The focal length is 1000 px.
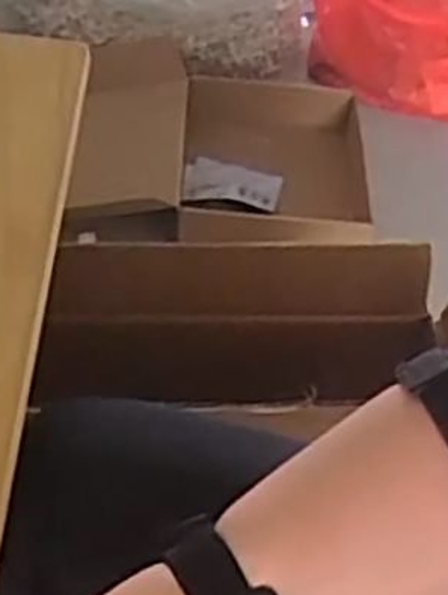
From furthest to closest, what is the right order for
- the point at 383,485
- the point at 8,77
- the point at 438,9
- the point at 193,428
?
the point at 438,9
the point at 8,77
the point at 193,428
the point at 383,485

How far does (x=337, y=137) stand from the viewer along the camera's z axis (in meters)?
1.534

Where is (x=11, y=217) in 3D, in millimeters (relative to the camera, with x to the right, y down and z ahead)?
(-143, -54, 668)

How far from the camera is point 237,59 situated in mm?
1582

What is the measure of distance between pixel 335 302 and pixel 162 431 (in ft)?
1.084

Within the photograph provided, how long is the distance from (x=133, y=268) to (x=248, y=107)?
700mm

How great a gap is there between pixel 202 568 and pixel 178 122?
1.200 meters

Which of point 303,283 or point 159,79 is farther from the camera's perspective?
point 159,79

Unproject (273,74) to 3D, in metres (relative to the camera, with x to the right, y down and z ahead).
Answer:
(0.082, -0.366, 1.624)

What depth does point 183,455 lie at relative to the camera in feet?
1.975

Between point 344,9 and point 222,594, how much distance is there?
1.457m

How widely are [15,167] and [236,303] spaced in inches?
10.53

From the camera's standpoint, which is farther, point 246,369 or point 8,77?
point 246,369

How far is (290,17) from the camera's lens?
5.303 ft

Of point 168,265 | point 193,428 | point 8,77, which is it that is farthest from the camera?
point 168,265

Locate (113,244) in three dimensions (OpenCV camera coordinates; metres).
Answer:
(-0.092, -0.044, 0.836)

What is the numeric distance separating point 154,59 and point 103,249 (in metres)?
0.777

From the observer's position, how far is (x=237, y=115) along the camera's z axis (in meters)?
1.480

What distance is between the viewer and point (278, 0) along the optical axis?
62.50 inches

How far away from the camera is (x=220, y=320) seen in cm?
89.6

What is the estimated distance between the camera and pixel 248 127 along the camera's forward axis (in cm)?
148.5

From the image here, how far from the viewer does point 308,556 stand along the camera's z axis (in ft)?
1.212

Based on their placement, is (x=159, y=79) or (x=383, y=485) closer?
(x=383, y=485)
